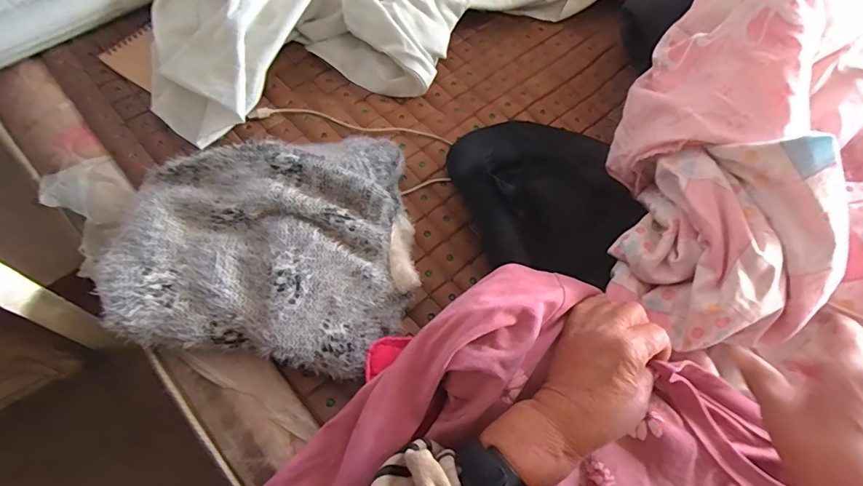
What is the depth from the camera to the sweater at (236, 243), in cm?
45.9
